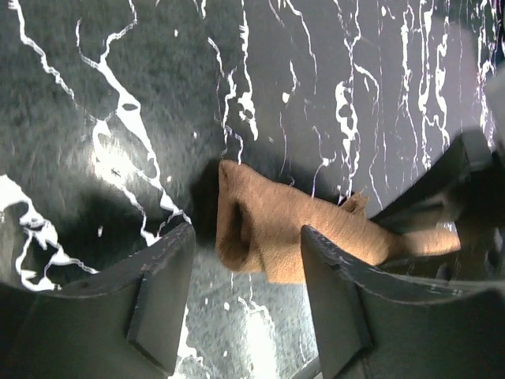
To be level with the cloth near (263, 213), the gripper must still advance 1.2 centimetres.
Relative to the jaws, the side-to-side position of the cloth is 0.7 centimetres to the right.
